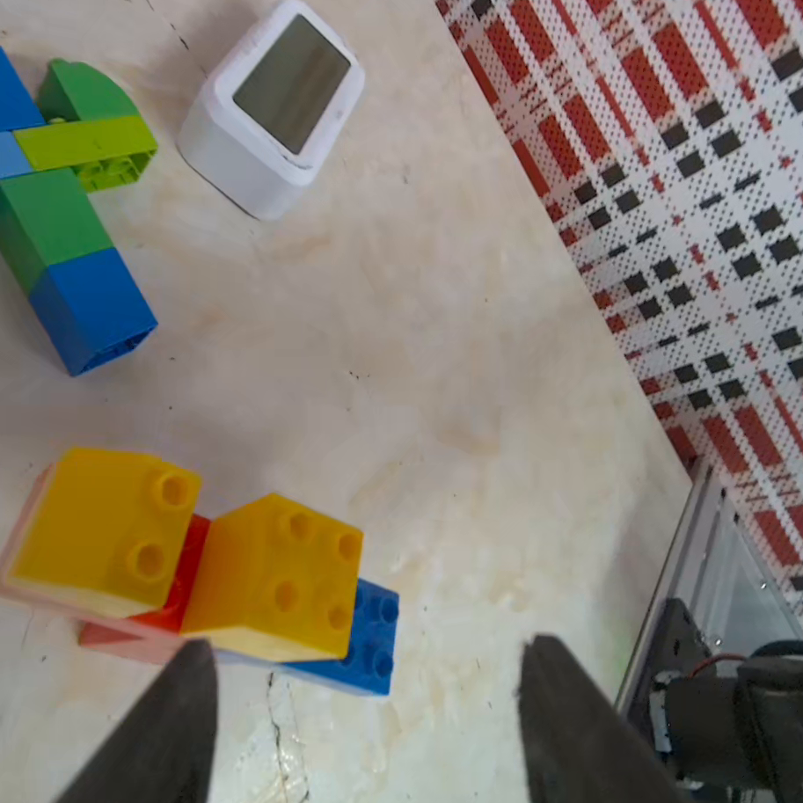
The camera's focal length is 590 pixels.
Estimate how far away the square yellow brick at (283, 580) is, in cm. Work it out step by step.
Real span ~ 4.4 cm
Endpoints: (201, 558), (354, 600)
Span in pixels = sqrt((354 - 201)**2 + (600 - 558)**2) = 159 px
Distance = focal length * real span / span in pixels = 590 * 4.4 / 159 = 16.3 cm
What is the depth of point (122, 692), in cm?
23.5
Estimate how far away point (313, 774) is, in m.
0.27
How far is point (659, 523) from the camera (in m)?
0.56
